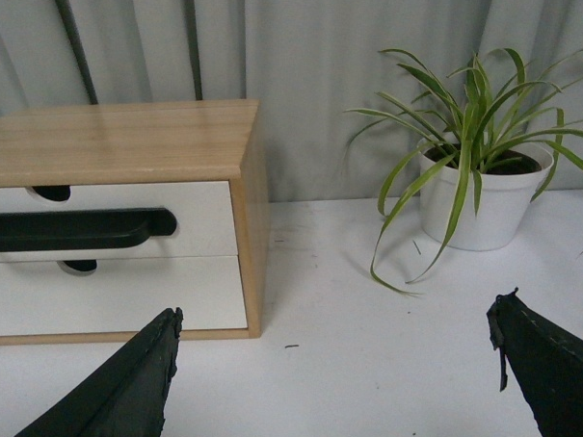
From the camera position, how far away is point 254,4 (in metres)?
0.540

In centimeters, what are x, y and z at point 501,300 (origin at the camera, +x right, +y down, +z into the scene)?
(5.4, 2.1, 9.7)

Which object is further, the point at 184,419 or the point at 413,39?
the point at 413,39

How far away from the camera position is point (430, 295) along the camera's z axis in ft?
1.670

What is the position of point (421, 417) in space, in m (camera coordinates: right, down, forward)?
(0.123, 0.189, 0.359)

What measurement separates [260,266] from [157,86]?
0.335 m

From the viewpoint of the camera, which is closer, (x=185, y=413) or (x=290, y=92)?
(x=185, y=413)

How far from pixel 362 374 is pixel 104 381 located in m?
0.374

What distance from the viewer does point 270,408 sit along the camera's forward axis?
1.212 ft

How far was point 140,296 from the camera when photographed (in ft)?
1.324

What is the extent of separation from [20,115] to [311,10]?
43.7 cm

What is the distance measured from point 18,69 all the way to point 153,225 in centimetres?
42.7

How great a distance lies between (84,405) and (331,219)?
0.636 meters

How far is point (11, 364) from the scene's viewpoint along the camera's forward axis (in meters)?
0.419

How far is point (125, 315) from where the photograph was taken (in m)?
0.417

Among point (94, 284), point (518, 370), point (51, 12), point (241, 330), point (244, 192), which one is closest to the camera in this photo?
point (518, 370)

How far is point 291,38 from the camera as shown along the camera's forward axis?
0.577 metres

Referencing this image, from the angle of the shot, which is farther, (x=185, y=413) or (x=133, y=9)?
(x=133, y=9)

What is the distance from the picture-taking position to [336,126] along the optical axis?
0.663 meters

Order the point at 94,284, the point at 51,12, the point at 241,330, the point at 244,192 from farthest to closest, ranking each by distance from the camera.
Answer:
the point at 51,12 > the point at 241,330 > the point at 94,284 > the point at 244,192

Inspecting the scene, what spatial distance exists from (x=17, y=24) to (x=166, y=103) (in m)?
0.225

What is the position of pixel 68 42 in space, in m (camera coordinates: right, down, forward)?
(-0.334, -0.264, 0.571)

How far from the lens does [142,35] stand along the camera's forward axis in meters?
0.550
